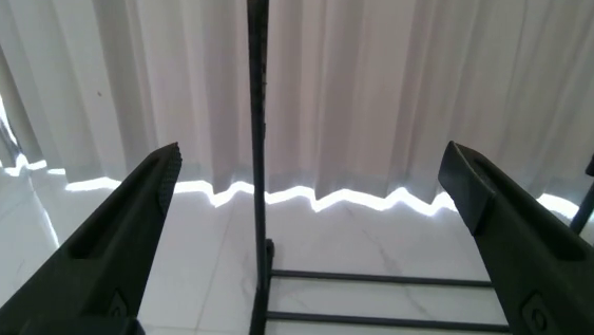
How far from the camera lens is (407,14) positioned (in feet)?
3.466

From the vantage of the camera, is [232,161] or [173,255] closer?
[173,255]

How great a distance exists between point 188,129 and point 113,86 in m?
0.289

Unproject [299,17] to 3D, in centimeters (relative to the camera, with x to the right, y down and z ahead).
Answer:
(0.7, -46.7, 106.5)

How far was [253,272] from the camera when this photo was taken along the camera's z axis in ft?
3.310

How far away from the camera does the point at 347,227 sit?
47.31 inches

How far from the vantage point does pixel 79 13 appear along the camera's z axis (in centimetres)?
102.6

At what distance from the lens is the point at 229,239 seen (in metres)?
1.119

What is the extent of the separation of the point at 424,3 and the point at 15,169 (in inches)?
65.12

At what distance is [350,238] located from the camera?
116.4 cm

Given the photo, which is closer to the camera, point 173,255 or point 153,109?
point 173,255

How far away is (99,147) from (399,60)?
110.9 centimetres

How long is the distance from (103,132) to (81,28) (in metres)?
0.361

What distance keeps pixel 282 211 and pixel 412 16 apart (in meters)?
0.770

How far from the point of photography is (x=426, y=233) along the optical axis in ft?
3.940

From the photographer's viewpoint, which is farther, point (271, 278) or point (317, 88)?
point (317, 88)

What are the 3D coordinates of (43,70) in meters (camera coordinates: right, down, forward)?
(-0.865, -0.332, 1.129)

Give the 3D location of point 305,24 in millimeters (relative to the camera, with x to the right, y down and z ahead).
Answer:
(27, -449, 1079)

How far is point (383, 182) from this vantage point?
1315 millimetres

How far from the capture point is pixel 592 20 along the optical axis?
3.503 feet

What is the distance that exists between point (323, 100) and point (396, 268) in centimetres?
58.8
